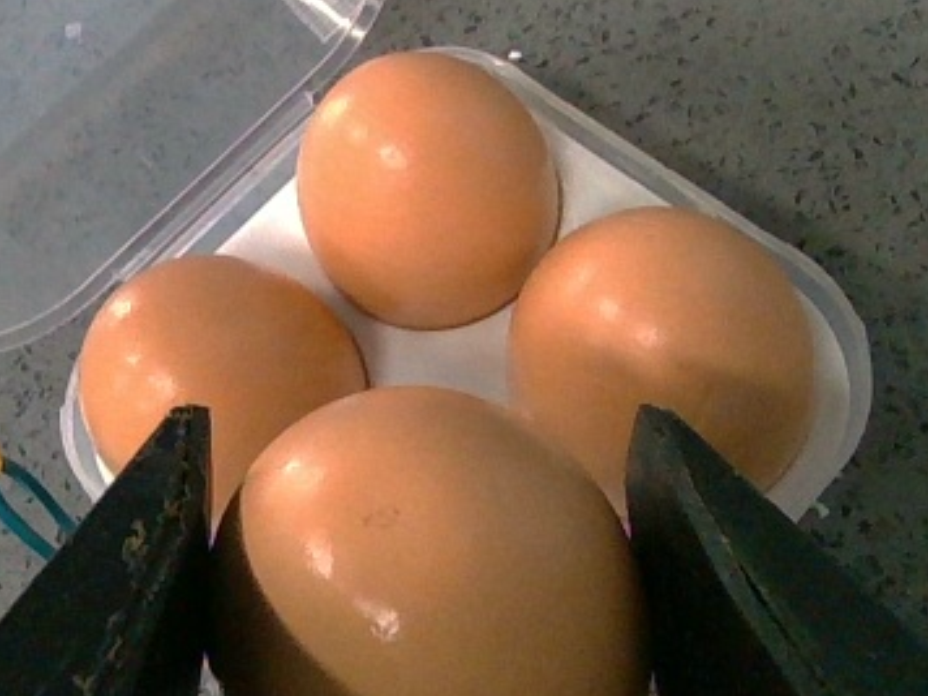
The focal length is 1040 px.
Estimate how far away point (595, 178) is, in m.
0.171
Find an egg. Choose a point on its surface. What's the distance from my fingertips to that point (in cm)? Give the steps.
Where the fingertips would meet: at (397, 447), depth ≈ 10.0 cm
Egg: at (431, 655), depth ≈ 8.1 cm
Ahead = object depth - fingertip depth = 8.1 - 10.0 = -1.9 cm
Right of the fingertips ≈ 0.1 cm
Down from the fingertips ≈ 1.2 cm
Distance = √(ahead² + right² + down²) = √((-1.9)² + 0.1² + 1.2²) = 2.2 cm
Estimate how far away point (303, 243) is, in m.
0.179
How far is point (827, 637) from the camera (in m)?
0.069
